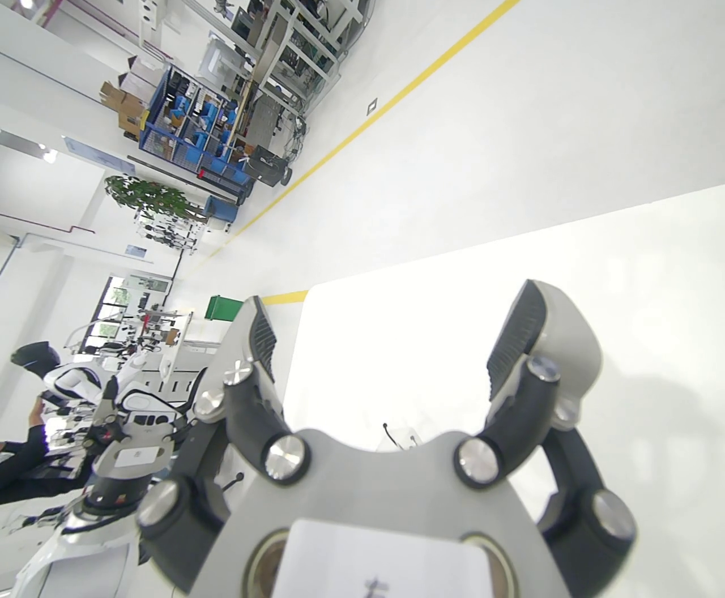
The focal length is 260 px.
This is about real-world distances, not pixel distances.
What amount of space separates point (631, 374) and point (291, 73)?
461.1 centimetres

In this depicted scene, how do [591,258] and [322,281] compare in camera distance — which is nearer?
[591,258]

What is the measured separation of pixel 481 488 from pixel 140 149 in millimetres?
5635

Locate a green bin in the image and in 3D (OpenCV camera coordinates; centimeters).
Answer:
[224, 308], at (-155.8, 28.3, 244.1)

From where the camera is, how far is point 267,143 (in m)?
3.818

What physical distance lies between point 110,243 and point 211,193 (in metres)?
2.776

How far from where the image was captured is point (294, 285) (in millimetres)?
2339

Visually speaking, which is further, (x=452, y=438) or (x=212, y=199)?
(x=212, y=199)

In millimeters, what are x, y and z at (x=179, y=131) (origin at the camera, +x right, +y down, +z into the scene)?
(-3104, -2248, 3830)

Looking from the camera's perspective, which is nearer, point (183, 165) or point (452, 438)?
point (452, 438)

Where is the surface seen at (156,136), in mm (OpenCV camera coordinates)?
(-3403, -2146, 3772)

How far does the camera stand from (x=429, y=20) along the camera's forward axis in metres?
1.893

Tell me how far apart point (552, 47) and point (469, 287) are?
4.703ft

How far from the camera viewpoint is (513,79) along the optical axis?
1.211 m

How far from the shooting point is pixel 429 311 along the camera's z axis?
1.202 ft

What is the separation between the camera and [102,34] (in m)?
4.559

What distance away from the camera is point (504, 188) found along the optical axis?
1.097m

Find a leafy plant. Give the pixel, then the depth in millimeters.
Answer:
(144, 195), 4271 millimeters

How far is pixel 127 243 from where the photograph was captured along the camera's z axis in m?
5.436
